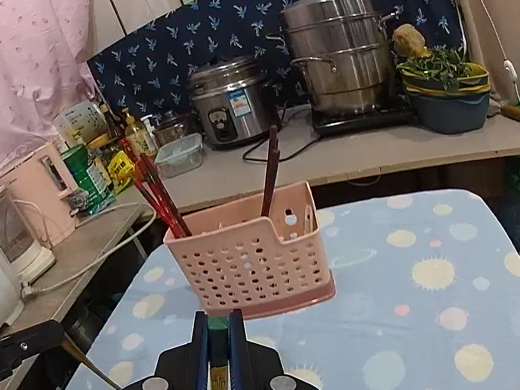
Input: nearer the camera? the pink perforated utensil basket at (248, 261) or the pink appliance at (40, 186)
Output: pink perforated utensil basket
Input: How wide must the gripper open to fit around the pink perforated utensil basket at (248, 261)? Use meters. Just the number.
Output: 0.180
